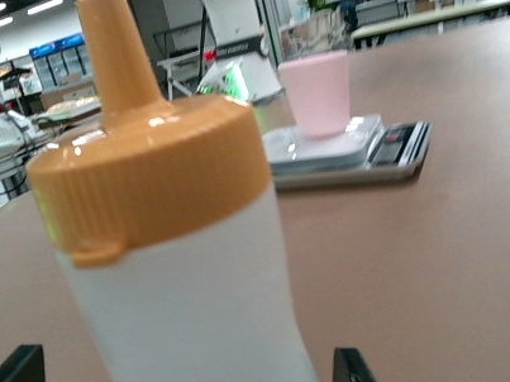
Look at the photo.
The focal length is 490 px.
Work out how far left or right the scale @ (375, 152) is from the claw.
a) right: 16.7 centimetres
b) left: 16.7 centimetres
a)
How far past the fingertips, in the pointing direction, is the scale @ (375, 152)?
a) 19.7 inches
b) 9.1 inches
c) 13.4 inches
c)
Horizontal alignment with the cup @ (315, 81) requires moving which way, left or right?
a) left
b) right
b)
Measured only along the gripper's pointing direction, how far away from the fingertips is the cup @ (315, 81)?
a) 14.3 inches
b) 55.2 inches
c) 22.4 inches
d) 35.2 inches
a)
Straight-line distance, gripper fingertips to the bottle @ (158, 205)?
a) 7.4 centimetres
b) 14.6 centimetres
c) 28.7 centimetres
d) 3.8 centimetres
a)
